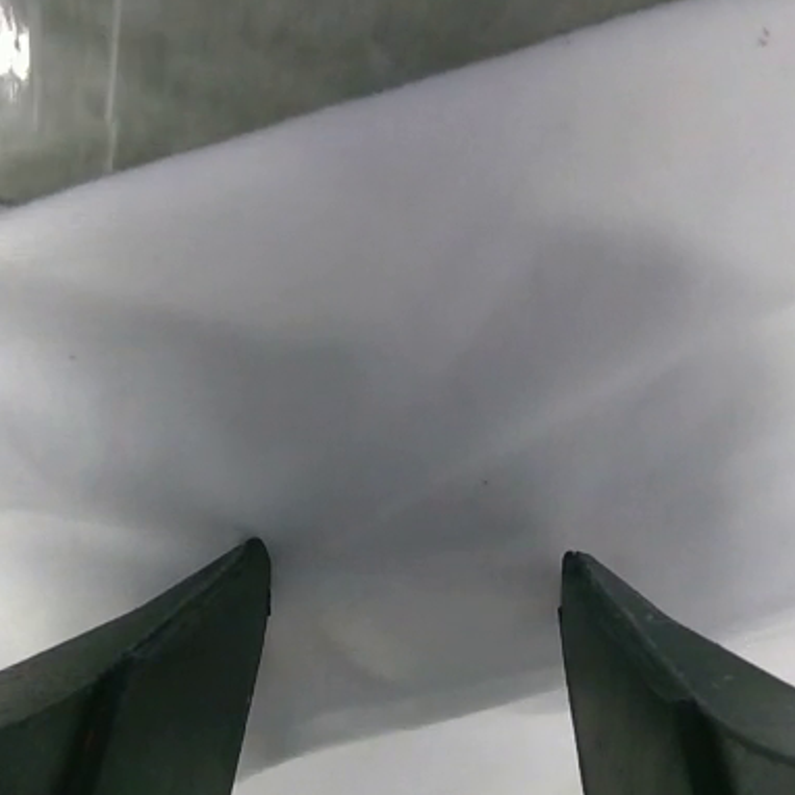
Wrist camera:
### Does the hand's line of travel pass the white cloth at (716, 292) at a distance of 40 mm or less? Reply YES or NO.
NO

### Along the line the hand is pointing, how far ahead of the fingertips does the white cloth lie? No need to be exact.
about 26 mm

